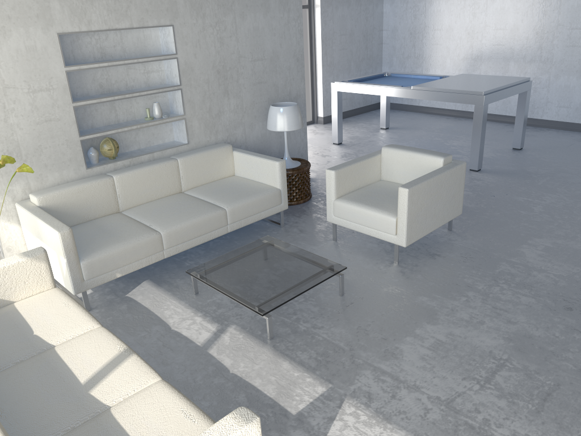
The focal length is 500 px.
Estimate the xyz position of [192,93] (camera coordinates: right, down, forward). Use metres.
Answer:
(-0.85, -1.08, 4.35)

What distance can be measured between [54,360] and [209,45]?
9.95 ft

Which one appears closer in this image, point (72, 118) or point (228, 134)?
point (72, 118)

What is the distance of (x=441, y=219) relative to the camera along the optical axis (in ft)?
12.5

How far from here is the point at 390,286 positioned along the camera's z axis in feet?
11.1

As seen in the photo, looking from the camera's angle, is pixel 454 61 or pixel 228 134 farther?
pixel 454 61

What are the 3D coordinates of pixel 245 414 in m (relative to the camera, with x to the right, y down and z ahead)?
(-0.14, 0.61, 1.58)

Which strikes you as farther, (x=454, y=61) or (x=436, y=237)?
(x=454, y=61)

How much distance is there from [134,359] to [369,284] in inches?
67.8

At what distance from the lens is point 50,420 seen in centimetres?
189

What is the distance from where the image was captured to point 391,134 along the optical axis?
7186 mm

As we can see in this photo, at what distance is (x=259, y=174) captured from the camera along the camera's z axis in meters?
4.35

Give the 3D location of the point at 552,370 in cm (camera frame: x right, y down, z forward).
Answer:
(132, 77, 255)

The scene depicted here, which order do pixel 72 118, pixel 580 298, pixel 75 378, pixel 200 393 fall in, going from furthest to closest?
1. pixel 72 118
2. pixel 580 298
3. pixel 200 393
4. pixel 75 378

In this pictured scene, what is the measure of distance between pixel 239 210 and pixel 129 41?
5.41ft

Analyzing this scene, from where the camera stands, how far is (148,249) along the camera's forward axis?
11.3 feet

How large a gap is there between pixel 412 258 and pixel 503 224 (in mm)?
1017

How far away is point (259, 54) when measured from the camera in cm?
475

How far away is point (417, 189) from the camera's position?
3455 mm

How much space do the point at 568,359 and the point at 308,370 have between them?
1355 millimetres

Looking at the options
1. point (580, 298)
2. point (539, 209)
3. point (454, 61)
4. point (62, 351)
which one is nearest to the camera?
point (62, 351)

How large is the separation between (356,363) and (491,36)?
20.5ft

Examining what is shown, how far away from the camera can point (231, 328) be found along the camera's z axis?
9.89ft
